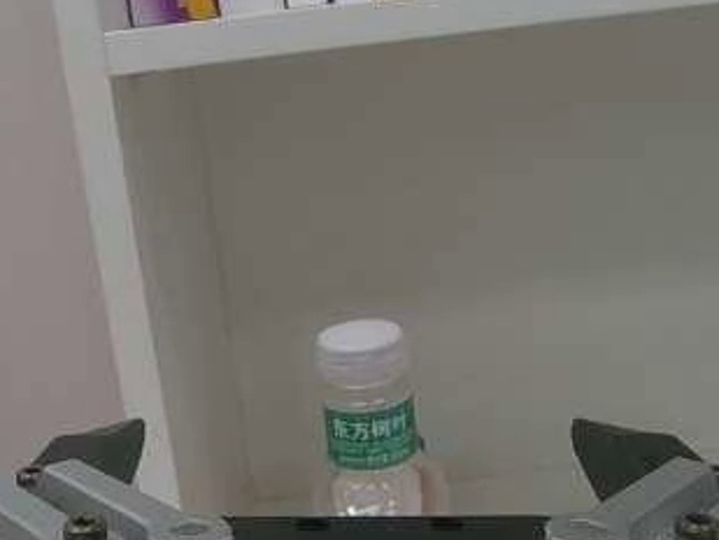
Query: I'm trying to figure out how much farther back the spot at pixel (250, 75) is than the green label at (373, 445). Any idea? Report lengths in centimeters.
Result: In this image, the spot at pixel (250, 75) is behind the green label at (373, 445) by roughly 20.2 centimetres.
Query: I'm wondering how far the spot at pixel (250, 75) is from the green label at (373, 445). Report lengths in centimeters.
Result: distance from the green label at (373, 445) to the spot at pixel (250, 75) is roughly 30.0 centimetres
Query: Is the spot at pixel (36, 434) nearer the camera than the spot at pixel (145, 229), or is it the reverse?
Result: Between the spot at pixel (36, 434) and the spot at pixel (145, 229), the one closer to the camera is the spot at pixel (145, 229).
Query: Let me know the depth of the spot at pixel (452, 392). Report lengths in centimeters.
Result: In camera coordinates, the spot at pixel (452, 392) has a depth of 67.4 centimetres.
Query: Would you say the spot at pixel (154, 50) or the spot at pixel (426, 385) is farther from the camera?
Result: Given the spot at pixel (154, 50) and the spot at pixel (426, 385), the farther one from the lens is the spot at pixel (426, 385).
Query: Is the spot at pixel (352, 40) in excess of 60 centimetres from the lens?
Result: no
